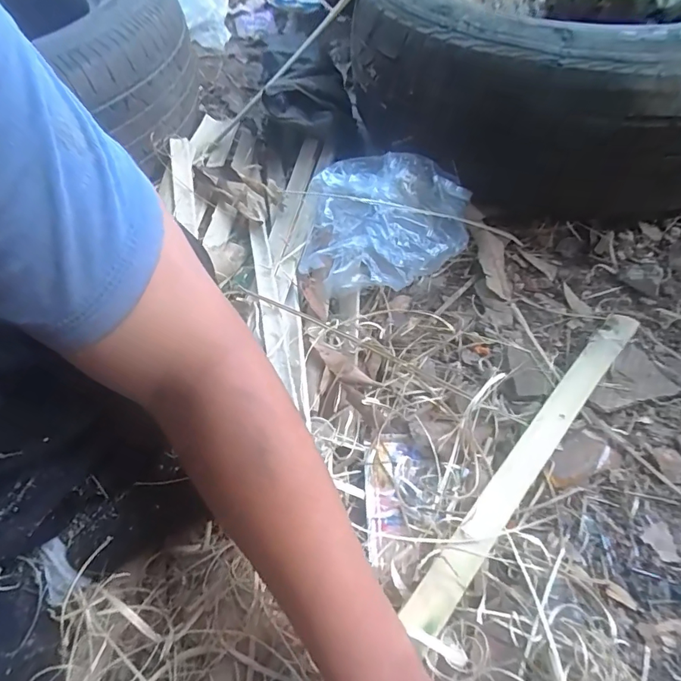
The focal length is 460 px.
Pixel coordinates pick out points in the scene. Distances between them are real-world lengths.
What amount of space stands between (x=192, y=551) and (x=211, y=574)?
0.027 metres

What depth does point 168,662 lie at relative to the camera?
1.055ft

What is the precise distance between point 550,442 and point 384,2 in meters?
0.539

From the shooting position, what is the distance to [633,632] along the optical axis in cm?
33.6

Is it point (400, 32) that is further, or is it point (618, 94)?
point (400, 32)

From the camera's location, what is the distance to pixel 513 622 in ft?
1.033

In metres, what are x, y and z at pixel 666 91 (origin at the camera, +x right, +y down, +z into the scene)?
(0.308, -0.235, 0.438)

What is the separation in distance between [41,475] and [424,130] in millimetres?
513

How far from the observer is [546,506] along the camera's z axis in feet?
1.258

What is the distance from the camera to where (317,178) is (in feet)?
1.816

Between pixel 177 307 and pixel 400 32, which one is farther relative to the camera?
pixel 400 32

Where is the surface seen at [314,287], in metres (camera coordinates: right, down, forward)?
(-0.029, -0.060, 0.518)

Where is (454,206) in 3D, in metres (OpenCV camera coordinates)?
(0.131, -0.154, 0.534)

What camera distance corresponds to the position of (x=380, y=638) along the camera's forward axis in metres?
0.256

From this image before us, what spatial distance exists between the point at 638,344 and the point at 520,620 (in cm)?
31.0

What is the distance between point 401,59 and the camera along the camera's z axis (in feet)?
1.729

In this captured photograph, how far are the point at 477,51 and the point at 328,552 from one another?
50.7 cm

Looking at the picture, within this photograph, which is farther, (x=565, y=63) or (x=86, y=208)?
(x=565, y=63)

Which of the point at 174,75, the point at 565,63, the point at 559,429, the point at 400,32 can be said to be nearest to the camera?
the point at 559,429

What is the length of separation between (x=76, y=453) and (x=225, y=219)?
39.3 cm

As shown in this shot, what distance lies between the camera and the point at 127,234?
212 mm

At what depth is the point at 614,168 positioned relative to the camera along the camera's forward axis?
484 mm

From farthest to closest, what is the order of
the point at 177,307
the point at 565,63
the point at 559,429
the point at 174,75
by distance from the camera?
1. the point at 174,75
2. the point at 565,63
3. the point at 559,429
4. the point at 177,307
